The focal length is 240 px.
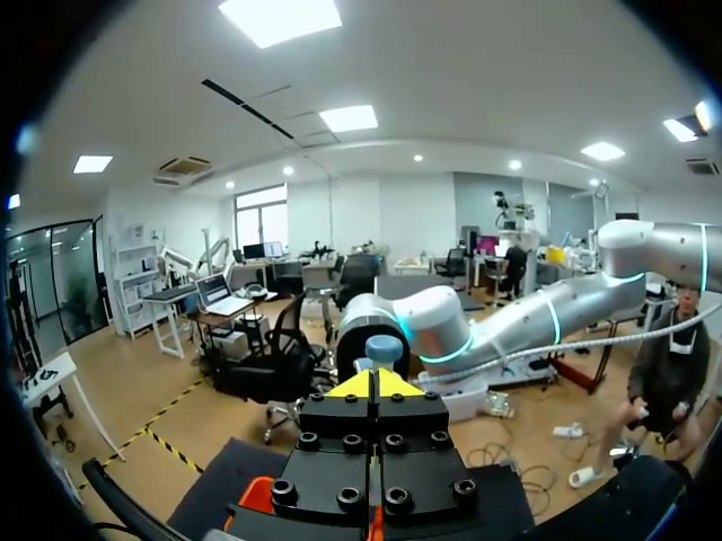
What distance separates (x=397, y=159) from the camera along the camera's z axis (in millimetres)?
3801

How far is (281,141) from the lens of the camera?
2.75m

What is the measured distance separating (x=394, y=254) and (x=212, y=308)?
3.82 m

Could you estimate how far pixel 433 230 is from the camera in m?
4.75

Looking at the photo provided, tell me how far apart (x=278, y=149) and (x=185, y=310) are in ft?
11.29

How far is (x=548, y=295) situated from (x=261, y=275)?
5281mm

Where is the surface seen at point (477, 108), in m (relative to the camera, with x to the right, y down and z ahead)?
(1.168, -1.940, 1.966)

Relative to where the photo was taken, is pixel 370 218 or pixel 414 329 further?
pixel 370 218

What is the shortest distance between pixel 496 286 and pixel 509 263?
1.543 feet

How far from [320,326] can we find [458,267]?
2.80 meters

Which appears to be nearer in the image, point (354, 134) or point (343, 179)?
point (354, 134)

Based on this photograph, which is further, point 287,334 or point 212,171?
point 212,171

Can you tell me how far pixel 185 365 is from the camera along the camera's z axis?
6.369ft

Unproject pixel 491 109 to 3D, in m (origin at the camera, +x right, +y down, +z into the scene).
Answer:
(1.322, -1.931, 1.920)

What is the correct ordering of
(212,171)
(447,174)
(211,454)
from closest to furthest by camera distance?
(211,454), (212,171), (447,174)

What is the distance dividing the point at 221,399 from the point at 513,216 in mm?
2882

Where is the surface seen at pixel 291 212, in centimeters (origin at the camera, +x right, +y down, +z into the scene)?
(-183.4, -157.2, 502.7)

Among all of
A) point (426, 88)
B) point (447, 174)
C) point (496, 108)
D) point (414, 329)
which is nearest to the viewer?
point (414, 329)

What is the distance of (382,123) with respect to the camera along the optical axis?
253.7 centimetres

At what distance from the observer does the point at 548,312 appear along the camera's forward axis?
0.31 metres

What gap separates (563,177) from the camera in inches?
144.02

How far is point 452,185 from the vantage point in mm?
4547

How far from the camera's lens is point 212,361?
183.1 cm
